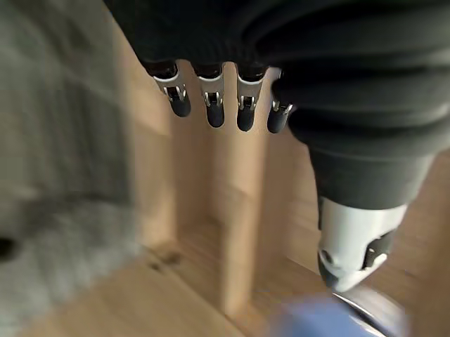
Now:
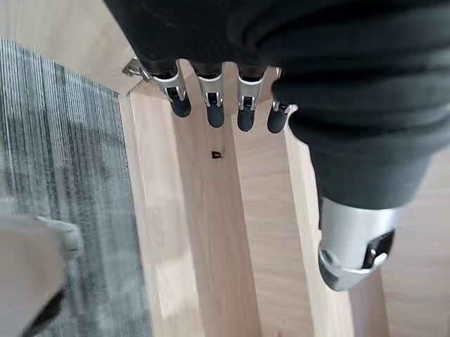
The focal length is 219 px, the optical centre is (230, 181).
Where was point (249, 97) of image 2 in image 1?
on the gripper
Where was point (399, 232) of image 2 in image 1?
hidden
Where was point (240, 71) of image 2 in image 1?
on the gripper
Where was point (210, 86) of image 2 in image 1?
on the gripper
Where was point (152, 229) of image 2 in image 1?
[151, 115]
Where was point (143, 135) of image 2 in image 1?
hidden
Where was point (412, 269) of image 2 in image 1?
hidden
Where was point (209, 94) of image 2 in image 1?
on the gripper
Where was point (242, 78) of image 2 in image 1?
on the gripper
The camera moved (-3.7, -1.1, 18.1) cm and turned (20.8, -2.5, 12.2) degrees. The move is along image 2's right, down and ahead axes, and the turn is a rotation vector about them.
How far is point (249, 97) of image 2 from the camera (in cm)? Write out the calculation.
Match in image 1: it moves with the camera, so can't triangulate
Depth ~ 15.7 cm
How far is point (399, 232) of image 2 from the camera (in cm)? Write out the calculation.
Match in image 1: hidden, so can't triangulate
Depth ~ 49.3 cm
